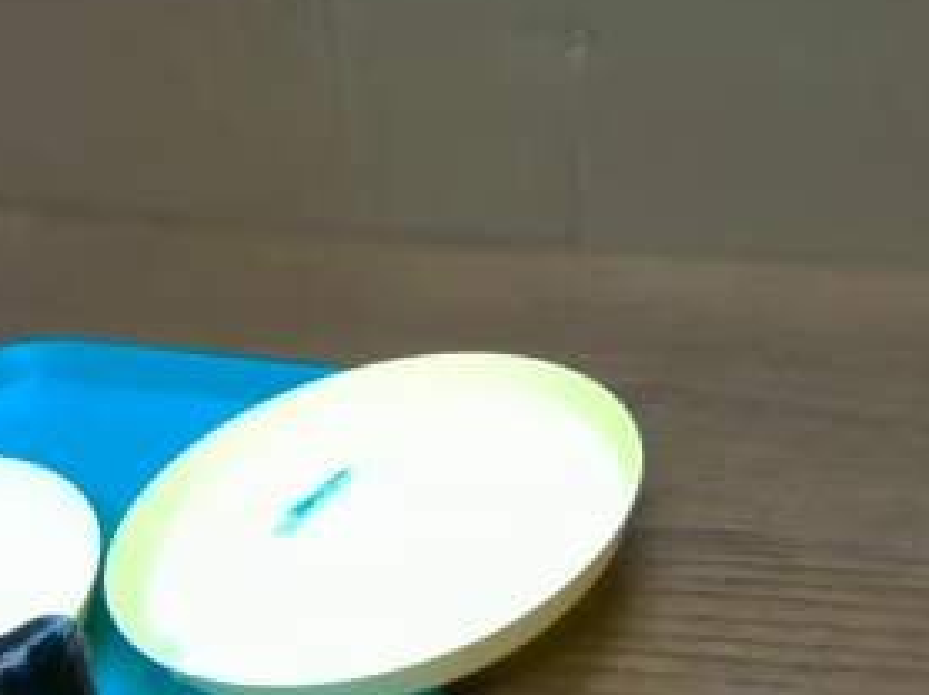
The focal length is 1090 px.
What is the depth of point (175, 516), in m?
0.389
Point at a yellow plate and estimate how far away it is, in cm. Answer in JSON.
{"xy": [375, 529], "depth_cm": 39.8}
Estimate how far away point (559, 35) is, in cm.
61.0
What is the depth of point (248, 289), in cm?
60.9
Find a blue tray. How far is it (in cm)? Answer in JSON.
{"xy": [88, 405], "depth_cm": 49.4}
